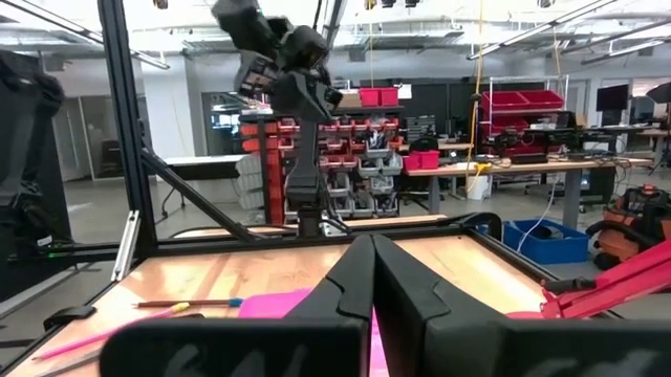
Query: Which is farther out, the spot at x=263, y=52 or the spot at x=91, y=118?
Result: spot at x=91, y=118
Query: Is the spot at x=283, y=296 less than 70cm away from where the picture was taken?
Result: Yes
Query: The spot at x=358, y=42 is how far from the camera, in centimetres?
Result: 489.7
Query: I need the actual distance from the spot at x=263, y=52 to the spot at x=358, y=42, not the on-screen one. Answer in centimetres.
Result: 483.2
Query: Estimate depth: the spot at x=76, y=118. Answer in centimetres.
Result: 460.5
